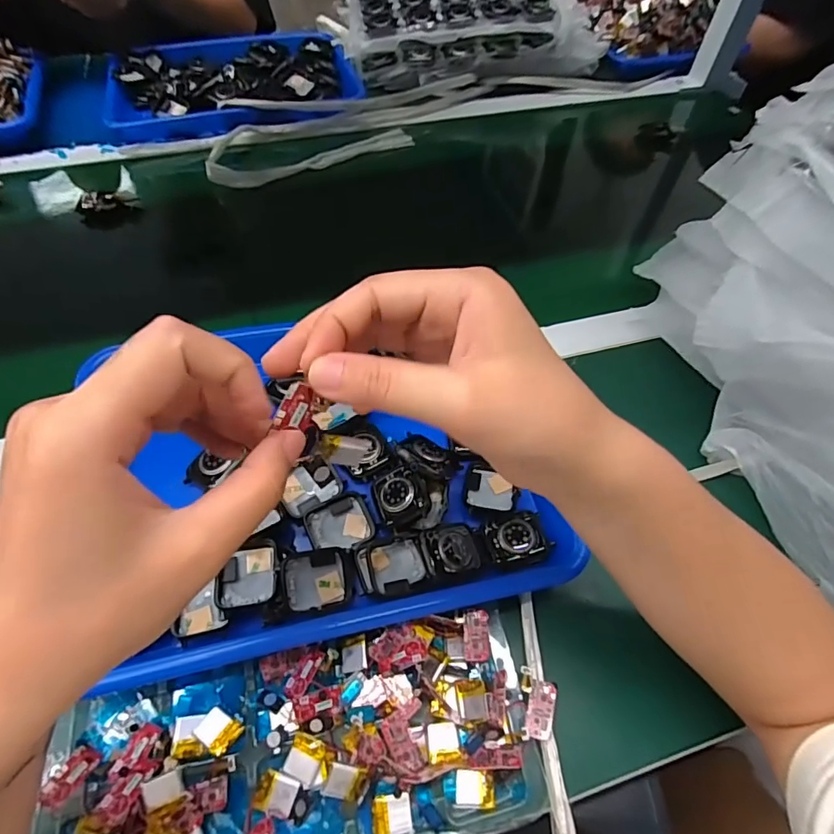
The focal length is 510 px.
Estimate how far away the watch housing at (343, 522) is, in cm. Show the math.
Opposite edges: (309, 540), (370, 515)
Physical size: about 4.4 cm
Size in pixels = sqrt((370 - 309)^2 + (540 - 515)^2) = 66 px
Distance from the camera = focal length * physical size / size in pixels = 510 * 4.4 / 66 = 34.0 cm
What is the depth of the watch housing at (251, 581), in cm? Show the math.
Opposite edges: (247, 549), (247, 607)
Physical size: about 3.5 cm
Size in pixels = 607 - 549 = 58 px
Distance from the camera = focal length * physical size / size in pixels = 510 * 3.5 / 58 = 30.8 cm
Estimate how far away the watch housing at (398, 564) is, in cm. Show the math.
Opposite edges: (358, 571), (431, 571)
Physical size: about 4.6 cm
Size in pixels = 431 - 358 = 73 px
Distance from the camera = focal length * physical size / size in pixels = 510 * 4.6 / 73 = 32.1 cm
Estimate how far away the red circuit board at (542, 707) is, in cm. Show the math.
Opposite edges: (544, 680), (535, 740)
Physical size: about 3.5 cm
Size in pixels = sqrt((544 - 535)^2 + (740 - 680)^2) = 61 px
Distance from the camera = focal length * physical size / size in pixels = 510 * 3.5 / 61 = 29.3 cm
